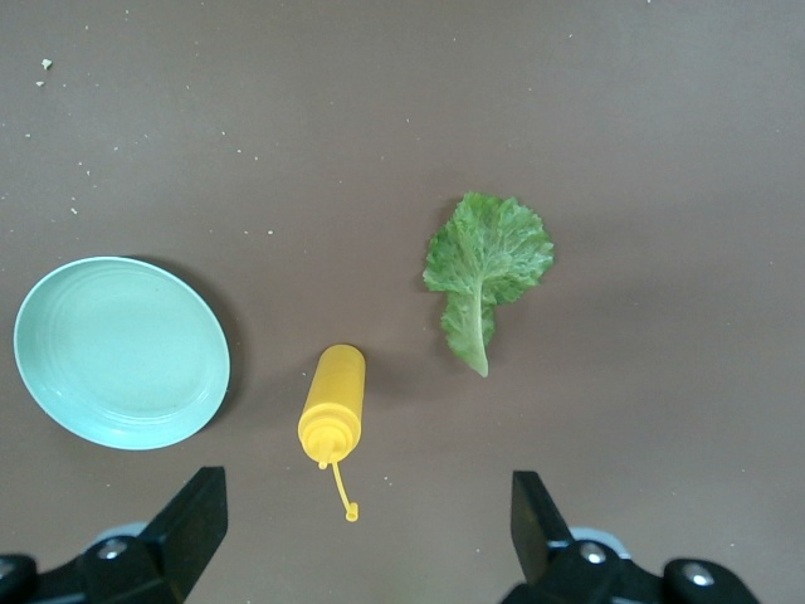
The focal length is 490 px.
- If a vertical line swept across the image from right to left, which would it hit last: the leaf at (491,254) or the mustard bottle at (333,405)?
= the mustard bottle
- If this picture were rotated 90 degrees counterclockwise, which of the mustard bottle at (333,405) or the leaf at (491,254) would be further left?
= the leaf
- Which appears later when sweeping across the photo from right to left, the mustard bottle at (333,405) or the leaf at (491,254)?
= the mustard bottle
